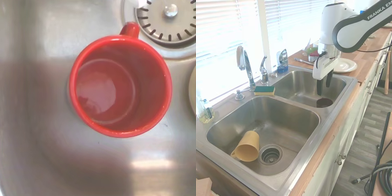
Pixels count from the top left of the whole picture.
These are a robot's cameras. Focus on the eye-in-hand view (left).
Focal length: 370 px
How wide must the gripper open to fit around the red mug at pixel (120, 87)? That'd be about 9.6cm.
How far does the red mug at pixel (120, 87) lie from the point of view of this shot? The camera is 42.6cm from the red mug at pixel (120, 87).
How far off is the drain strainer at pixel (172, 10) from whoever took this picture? Estimated at 43.3cm.
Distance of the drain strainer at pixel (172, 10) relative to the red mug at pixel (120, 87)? Around 10.9cm, point to point.
